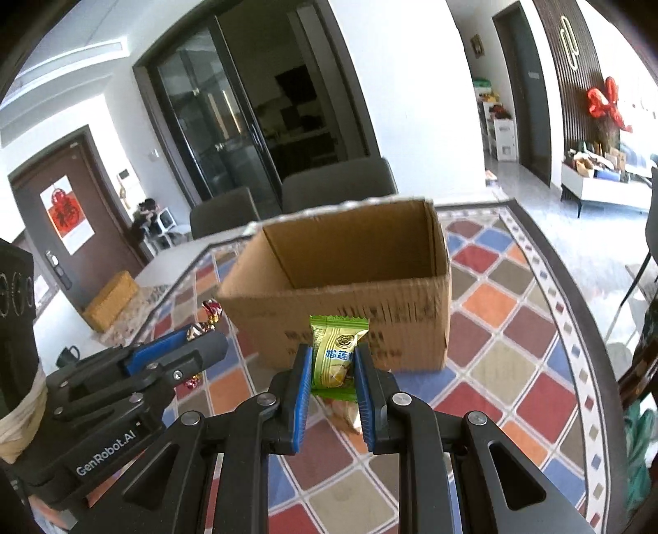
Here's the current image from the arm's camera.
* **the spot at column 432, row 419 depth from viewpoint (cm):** 6.3
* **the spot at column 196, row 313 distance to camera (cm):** 51.9
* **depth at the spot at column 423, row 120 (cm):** 107.5
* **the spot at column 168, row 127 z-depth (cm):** 142.2
